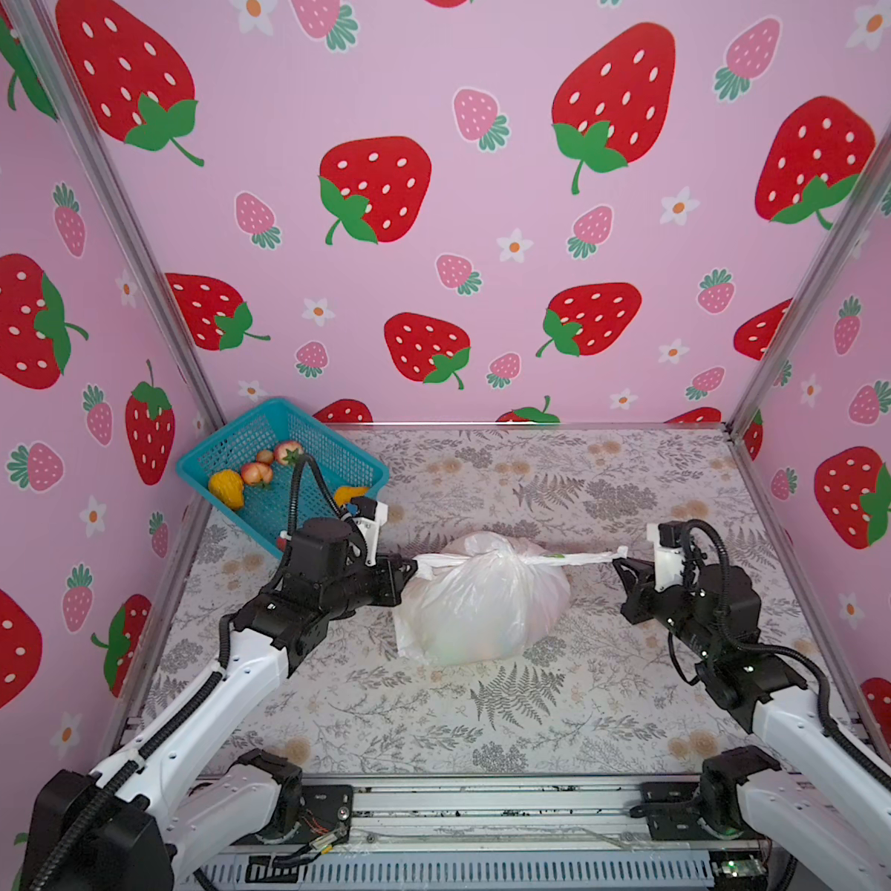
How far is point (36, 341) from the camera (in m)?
0.724
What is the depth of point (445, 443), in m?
1.219
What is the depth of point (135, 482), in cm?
96.9
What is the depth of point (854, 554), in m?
0.917
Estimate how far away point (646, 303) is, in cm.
105.0
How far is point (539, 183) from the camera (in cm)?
88.1
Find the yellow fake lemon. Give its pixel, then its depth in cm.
(228, 485), 106.7 cm
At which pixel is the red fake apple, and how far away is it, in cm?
(262, 475), 109.7 cm
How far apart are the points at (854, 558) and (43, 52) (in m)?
1.414
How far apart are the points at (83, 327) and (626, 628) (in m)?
0.986
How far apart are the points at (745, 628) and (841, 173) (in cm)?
76.0
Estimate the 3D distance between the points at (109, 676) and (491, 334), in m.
0.912
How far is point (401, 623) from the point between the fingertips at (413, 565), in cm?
10.7
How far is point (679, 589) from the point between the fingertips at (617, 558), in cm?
12.0
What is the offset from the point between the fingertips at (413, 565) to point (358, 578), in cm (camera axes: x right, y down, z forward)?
-6.2, -0.1, -11.5
